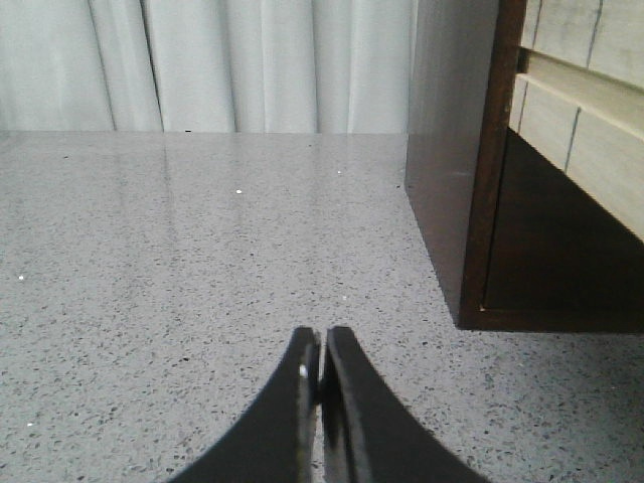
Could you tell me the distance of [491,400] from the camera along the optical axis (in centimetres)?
23.2

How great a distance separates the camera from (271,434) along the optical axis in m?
0.071

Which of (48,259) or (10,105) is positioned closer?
(48,259)

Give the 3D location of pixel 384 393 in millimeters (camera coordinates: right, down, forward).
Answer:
(11, 29, 84)

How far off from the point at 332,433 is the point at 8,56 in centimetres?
79.1

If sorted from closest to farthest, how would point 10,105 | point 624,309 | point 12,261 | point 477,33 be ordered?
1. point 477,33
2. point 624,309
3. point 12,261
4. point 10,105

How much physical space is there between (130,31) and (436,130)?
51.0 cm

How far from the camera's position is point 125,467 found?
0.198 meters

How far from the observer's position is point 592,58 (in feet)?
0.524

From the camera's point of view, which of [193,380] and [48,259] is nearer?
[193,380]

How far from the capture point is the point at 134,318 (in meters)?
0.294

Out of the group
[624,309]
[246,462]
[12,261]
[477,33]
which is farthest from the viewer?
[12,261]

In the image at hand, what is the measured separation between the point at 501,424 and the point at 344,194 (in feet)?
0.995

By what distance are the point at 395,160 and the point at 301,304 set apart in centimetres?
33.9

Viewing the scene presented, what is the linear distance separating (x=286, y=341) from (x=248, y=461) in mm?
211

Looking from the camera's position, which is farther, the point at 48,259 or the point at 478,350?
the point at 48,259

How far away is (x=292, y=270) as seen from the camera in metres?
0.349

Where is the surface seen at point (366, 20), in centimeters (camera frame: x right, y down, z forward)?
(6.0, -27.2, 67.6)

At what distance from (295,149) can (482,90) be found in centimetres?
43.1

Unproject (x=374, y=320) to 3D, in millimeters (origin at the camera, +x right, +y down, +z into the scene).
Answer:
(31, 58, 291)

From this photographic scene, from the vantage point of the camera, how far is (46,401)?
0.231m

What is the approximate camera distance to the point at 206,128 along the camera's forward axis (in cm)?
73.6

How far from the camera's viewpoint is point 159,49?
689 millimetres
